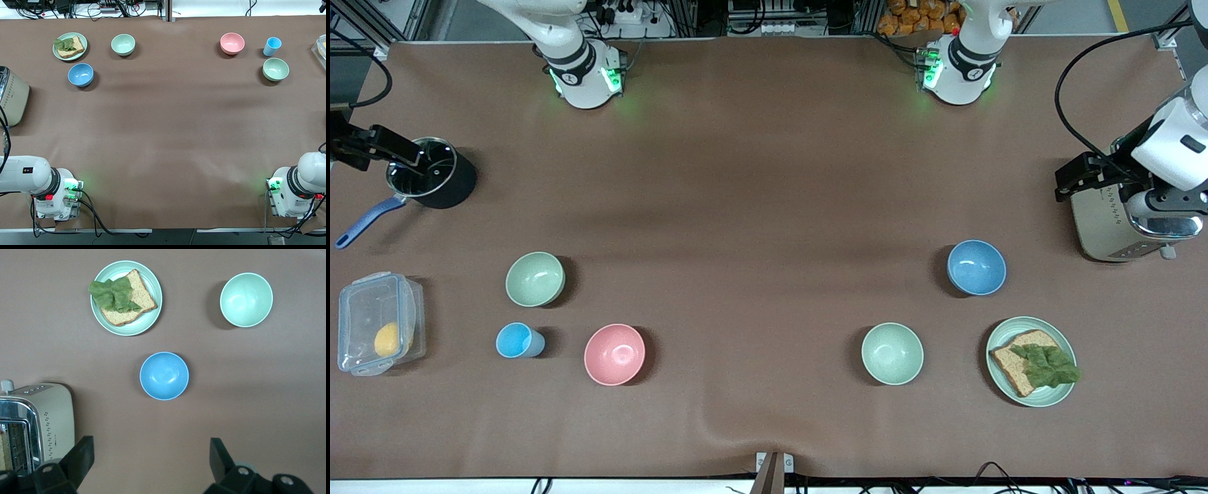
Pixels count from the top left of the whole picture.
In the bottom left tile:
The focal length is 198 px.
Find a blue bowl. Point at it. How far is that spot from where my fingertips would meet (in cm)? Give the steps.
Where the fingertips would meet: at (152, 448), depth ≈ 16.4 cm
Blue bowl: at (164, 376), depth ≈ 58.4 cm
Ahead = object depth − fingertip depth = 58.4 − 16.4 = 42.0 cm
Right of the fingertips ≈ 0.9 cm
Down from the fingertips ≈ -5.4 cm
Total distance = √(ahead² + right² + down²) = √(42.0² + 0.9² + (-5.4)²) = 42.4 cm
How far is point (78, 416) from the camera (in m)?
0.625
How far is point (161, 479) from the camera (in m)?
0.651
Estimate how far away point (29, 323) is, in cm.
58.3
